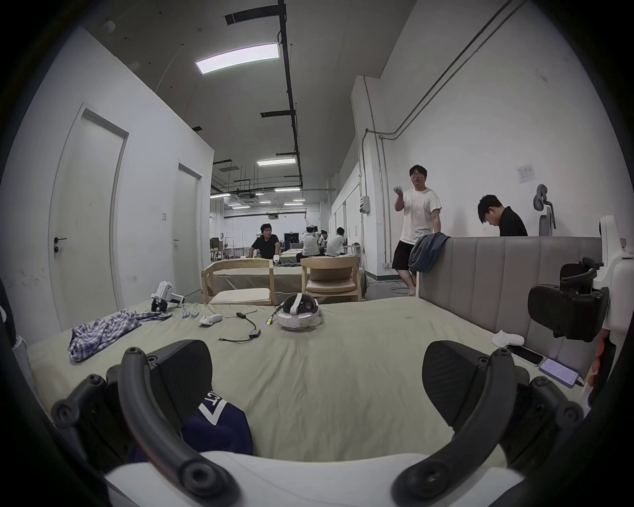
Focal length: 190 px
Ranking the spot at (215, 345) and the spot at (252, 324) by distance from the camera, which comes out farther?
the spot at (252, 324)
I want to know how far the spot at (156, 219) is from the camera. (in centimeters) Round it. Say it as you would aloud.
one hundred ninety-nine centimetres
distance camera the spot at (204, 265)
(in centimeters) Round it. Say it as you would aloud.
three hundred forty-four centimetres
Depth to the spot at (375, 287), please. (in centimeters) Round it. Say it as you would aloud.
three hundred thirty-seven centimetres
